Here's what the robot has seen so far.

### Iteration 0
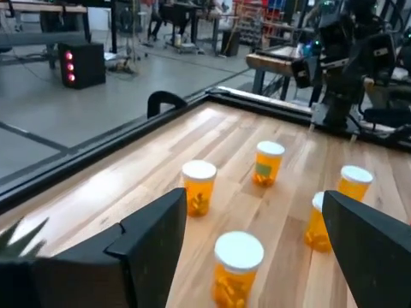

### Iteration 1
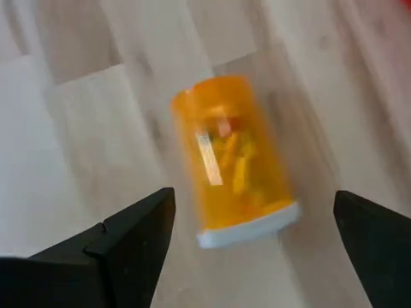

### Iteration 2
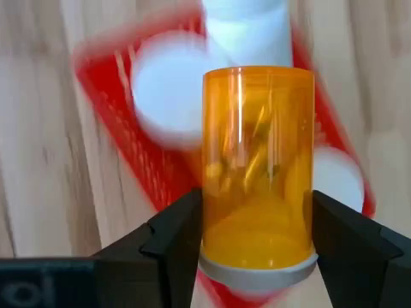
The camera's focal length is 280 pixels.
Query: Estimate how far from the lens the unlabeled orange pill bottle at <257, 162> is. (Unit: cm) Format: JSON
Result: {"result_cm": 8.4}
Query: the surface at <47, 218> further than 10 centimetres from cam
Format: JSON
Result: {"result": true}
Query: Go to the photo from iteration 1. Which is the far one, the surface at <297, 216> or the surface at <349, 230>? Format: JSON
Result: {"result": "surface at <297, 216>"}
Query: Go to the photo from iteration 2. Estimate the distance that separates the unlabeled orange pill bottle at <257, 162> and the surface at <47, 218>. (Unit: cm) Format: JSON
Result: {"result_cm": 14.9}
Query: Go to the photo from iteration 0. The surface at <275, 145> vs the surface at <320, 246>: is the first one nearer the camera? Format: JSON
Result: {"result": false}
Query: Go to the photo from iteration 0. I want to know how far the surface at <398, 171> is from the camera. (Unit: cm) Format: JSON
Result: {"result_cm": 54.7}
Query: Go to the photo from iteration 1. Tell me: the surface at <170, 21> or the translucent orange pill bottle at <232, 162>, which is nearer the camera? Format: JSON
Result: {"result": "translucent orange pill bottle at <232, 162>"}
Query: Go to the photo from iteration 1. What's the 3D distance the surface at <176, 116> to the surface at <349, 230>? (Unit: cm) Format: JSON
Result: {"result_cm": 9.8}
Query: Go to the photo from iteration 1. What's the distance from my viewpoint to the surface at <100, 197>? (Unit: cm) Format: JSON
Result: {"result_cm": 14.9}
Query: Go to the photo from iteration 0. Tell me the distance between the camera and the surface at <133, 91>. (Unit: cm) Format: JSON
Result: {"result_cm": 344.7}
